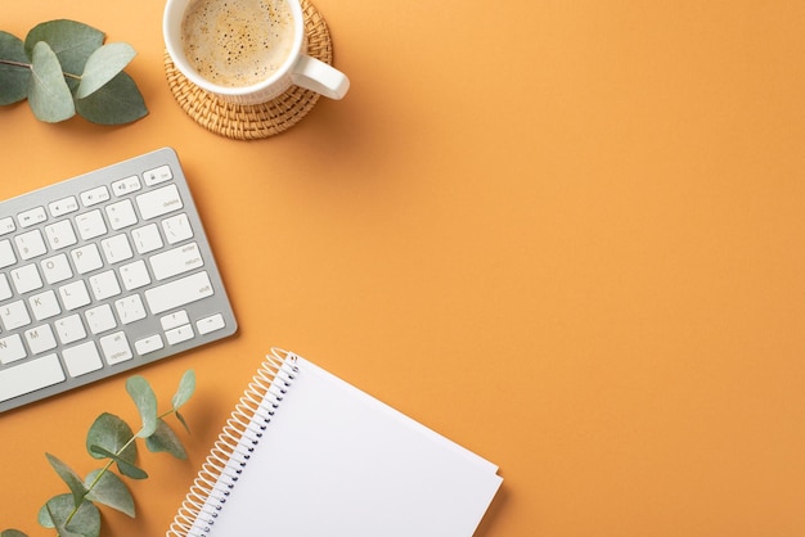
Tell me the distance from the camera to the keyboard key at x=179, y=293. Report lengths in inches. Roughly is fine. -> 31
Let me know the depth of the green leaf at x=49, y=86. Report lengths in inches. Roughly is fine. -> 30
Any idea how far the keyboard key at x=179, y=293 is from the eucalyptus stem at x=107, y=469? Report lengths in inches. Roughly is fine. -> 5
